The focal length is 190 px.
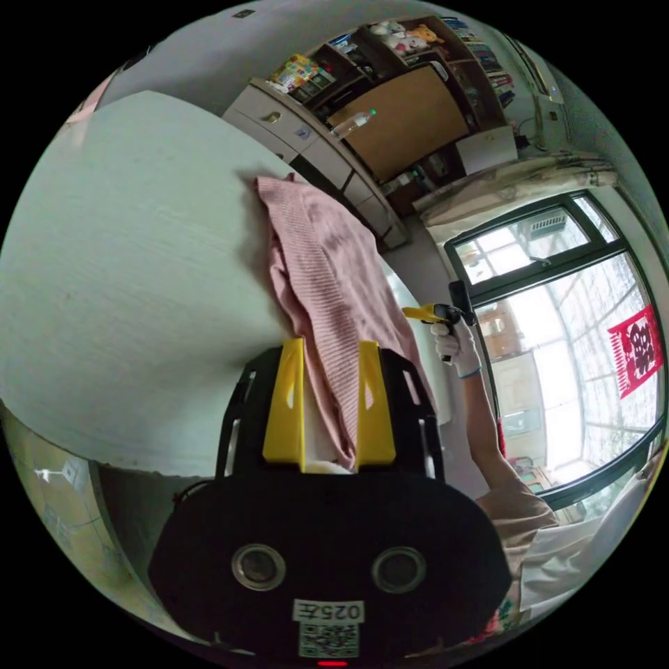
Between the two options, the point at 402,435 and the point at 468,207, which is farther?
the point at 468,207

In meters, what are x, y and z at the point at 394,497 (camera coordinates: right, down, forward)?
(0.016, 0.044, 0.043)

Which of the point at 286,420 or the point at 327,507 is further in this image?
the point at 286,420

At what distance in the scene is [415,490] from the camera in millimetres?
44

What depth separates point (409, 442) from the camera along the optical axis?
64mm

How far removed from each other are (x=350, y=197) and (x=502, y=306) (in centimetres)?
111.7

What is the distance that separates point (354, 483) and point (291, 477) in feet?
0.061

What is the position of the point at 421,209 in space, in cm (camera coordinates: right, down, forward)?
(52.5, -81.9, 98.4)

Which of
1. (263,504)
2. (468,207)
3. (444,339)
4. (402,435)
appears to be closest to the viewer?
(263,504)

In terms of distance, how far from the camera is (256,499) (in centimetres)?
4.2

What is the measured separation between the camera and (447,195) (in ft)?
2.827

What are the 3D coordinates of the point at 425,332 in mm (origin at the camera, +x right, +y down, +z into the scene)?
(315, -33, 657)

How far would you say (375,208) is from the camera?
0.907 meters

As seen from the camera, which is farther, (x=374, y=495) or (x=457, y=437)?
(x=457, y=437)

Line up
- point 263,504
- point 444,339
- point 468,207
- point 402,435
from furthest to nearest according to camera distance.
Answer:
1. point 468,207
2. point 444,339
3. point 402,435
4. point 263,504

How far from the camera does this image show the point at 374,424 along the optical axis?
0.072 m

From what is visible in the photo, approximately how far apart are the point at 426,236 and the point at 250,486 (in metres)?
1.346

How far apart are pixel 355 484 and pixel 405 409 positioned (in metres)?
0.040

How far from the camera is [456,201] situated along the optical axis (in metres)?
0.791

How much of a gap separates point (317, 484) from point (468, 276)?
4.736 ft

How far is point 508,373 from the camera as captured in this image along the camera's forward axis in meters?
0.899

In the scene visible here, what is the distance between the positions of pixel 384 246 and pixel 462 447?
1.244 m

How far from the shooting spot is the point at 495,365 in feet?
3.132
